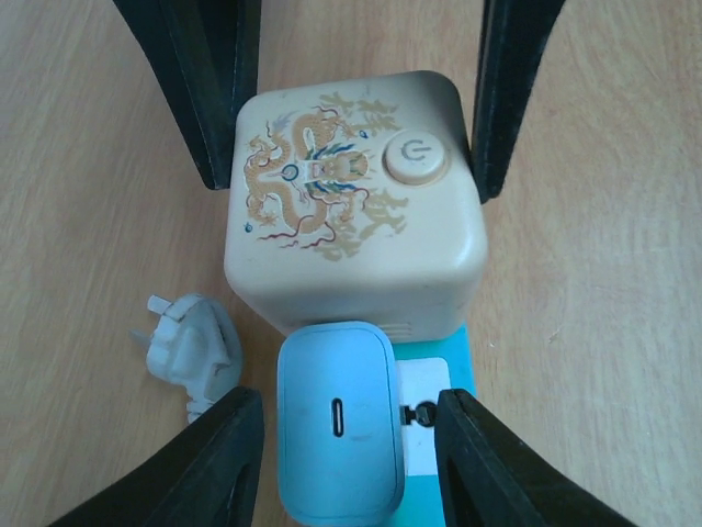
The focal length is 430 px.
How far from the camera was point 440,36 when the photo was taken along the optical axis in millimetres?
226

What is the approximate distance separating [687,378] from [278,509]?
0.153 meters

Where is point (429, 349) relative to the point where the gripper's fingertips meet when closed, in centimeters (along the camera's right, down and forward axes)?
(2.5, -0.5, 4.2)

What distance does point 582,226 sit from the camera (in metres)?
0.176

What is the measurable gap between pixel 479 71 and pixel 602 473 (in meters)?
0.138

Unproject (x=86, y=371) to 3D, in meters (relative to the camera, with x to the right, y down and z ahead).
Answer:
(-0.114, 0.049, 0.186)

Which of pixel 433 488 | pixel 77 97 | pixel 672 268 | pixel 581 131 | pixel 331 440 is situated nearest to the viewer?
pixel 331 440

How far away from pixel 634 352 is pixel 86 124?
290 millimetres

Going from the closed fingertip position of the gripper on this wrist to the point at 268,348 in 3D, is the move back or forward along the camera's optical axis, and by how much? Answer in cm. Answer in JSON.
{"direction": "forward", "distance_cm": 8.2}

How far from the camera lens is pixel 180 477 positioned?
0.060 m

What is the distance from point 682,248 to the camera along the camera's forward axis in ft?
0.546

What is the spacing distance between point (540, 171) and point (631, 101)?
5.6 centimetres

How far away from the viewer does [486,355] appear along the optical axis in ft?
0.534

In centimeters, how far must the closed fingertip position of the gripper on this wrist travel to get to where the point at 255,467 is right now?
2.5

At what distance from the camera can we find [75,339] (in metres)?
0.193

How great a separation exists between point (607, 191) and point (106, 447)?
0.762 ft

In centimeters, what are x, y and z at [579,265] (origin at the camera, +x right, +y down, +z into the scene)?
(9.2, 0.2, 17.0)

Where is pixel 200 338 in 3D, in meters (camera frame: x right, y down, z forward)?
(-0.053, 0.028, 0.154)

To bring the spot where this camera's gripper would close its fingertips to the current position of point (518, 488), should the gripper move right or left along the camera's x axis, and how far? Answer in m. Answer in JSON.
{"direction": "right", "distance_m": 0.023}

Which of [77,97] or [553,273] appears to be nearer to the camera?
[553,273]

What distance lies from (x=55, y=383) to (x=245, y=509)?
0.476 feet

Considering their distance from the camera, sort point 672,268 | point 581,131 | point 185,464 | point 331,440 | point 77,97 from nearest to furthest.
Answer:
point 185,464 → point 331,440 → point 672,268 → point 581,131 → point 77,97

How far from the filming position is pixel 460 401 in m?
0.087

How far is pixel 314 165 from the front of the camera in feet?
0.312

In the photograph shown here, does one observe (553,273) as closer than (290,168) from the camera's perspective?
No

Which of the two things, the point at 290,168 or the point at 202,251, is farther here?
the point at 202,251

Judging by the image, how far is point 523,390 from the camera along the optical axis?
0.156m
